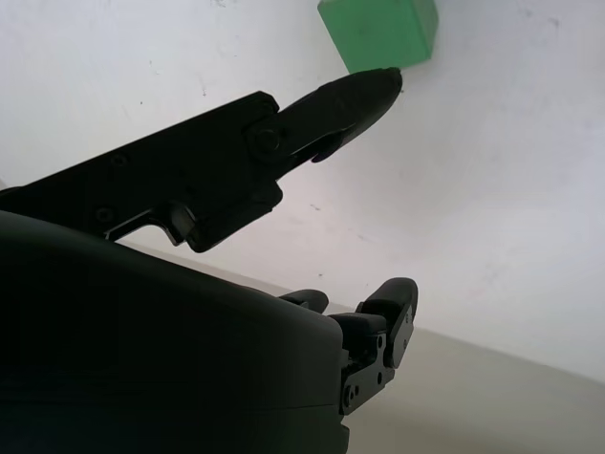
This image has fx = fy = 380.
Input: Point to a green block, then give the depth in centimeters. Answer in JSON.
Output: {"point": [378, 30], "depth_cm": 20}
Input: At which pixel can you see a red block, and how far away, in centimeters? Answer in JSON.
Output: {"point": null, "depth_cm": null}
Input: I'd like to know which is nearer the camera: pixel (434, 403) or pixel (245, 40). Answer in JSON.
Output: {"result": "pixel (245, 40)"}
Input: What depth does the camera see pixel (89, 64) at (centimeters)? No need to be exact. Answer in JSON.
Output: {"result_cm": 36}
